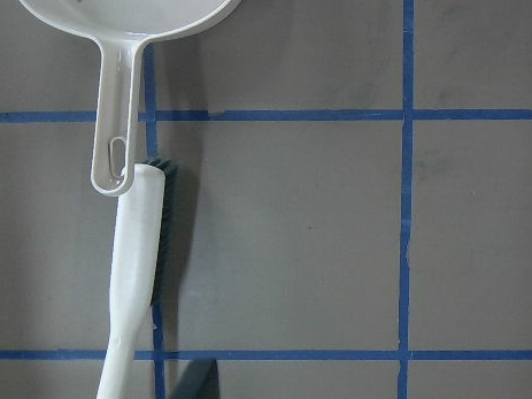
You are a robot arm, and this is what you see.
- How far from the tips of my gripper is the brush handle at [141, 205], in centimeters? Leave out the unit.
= 35.7
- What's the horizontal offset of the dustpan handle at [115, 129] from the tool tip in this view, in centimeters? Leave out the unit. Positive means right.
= -19.5
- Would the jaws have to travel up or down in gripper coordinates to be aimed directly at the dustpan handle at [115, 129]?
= up
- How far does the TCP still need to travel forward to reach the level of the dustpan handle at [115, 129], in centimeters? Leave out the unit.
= 28.1
